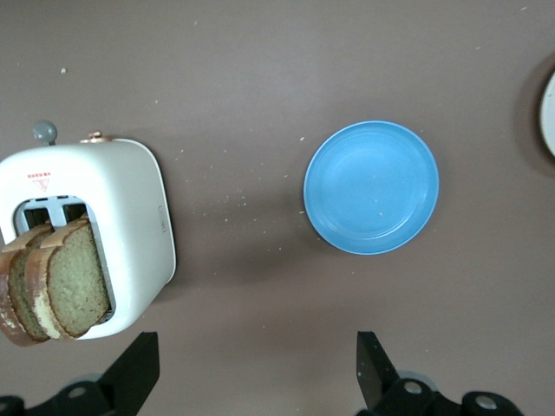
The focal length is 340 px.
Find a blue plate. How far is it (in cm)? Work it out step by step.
Position in the image: (373, 178)
Endpoints: (323, 235), (420, 139)
Span in pixels = √((420 - 323)² + (235 - 139)²) = 136 px
Actual span ≈ 19.8 cm
Distance from the camera = focal length · actual span / span in pixels = 340 · 19.8 / 136 = 49.5 cm
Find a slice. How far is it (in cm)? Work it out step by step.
Position in the image: (64, 277)
Endpoints: (52, 234), (78, 336)
Span in pixels = √((78 - 52)² + (336 - 234)²) = 105 px
Actual span ≈ 10.4 cm
Distance from the camera = focal length · actual span / span in pixels = 340 · 10.4 / 105 = 33.7 cm
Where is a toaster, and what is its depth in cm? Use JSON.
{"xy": [101, 177], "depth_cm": 34.9}
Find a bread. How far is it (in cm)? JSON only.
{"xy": [20, 325], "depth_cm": 30.3}
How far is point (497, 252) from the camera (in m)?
0.54
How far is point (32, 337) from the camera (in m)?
0.32
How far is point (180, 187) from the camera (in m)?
0.51
